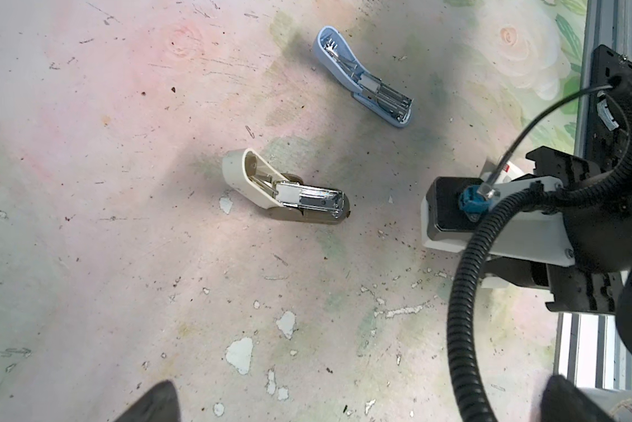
### Exercise: find the lateral displacement from the fingertips to the beige stapler at pixel (283, 189). No need to be exact.
Left: 53 mm.

### In a straight line, how far is the blue stapler at pixel (361, 81) from the fingertips? No need to be exact.
284 mm.

### would 100 mm of forward travel leave the gripper short of the beige stapler at pixel (283, 189)
Return a boolean.
True

